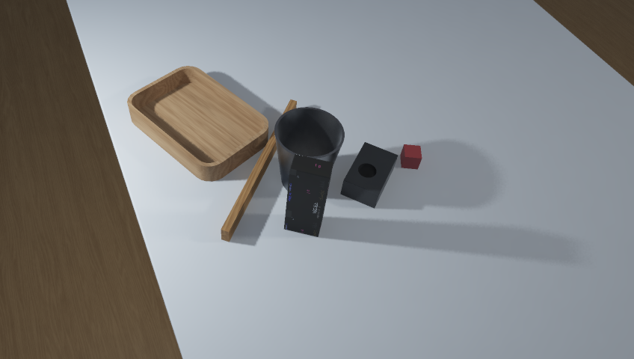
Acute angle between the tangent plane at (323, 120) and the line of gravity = 8°
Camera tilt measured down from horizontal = 51°
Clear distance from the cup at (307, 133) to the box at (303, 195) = 0.019 m
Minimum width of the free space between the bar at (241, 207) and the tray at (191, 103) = 0.006 m
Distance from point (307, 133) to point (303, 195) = 0.119 m
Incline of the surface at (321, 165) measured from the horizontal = 0°
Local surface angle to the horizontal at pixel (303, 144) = 82°
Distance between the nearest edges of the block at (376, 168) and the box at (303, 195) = 0.052 m
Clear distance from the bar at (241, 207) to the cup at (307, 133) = 0.018 m
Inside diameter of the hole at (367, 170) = 0.024 m
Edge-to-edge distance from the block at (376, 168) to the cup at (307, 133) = 0.019 m
